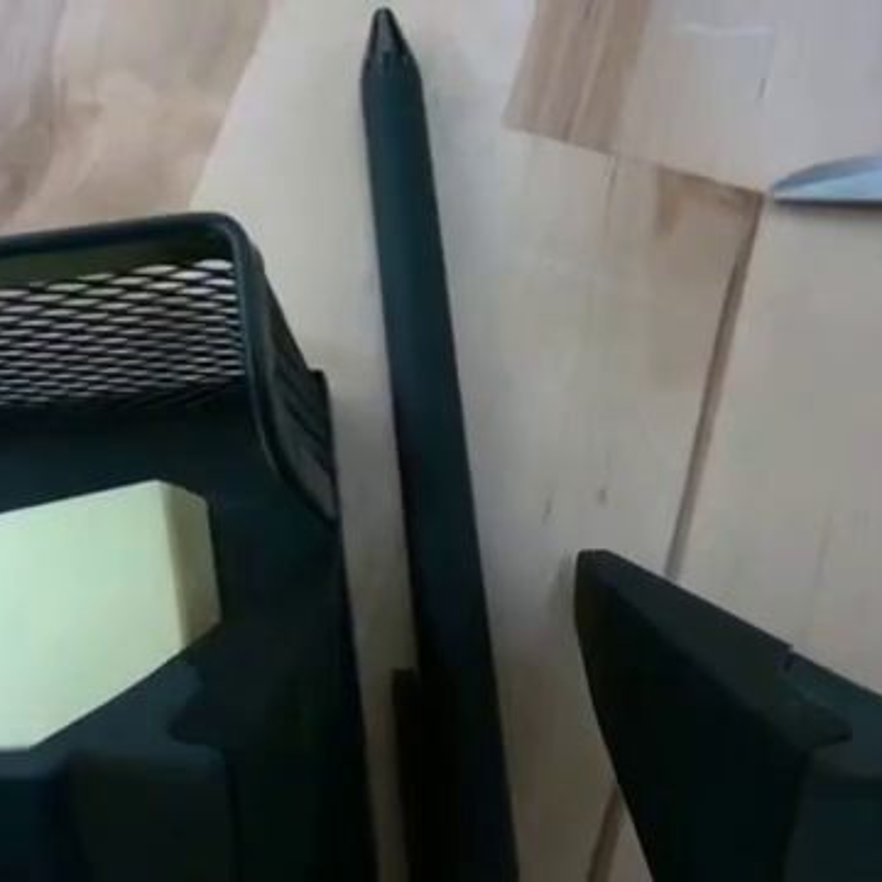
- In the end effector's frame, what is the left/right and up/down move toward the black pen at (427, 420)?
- left: 0.5 centimeters and up: 2.1 centimeters
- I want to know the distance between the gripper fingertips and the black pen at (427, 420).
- 2.4 centimeters
